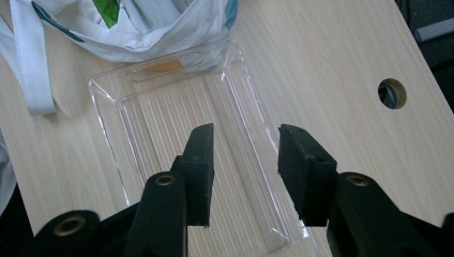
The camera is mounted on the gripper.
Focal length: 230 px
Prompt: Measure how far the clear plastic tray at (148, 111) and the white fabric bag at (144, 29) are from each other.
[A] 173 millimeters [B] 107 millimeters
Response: [B]

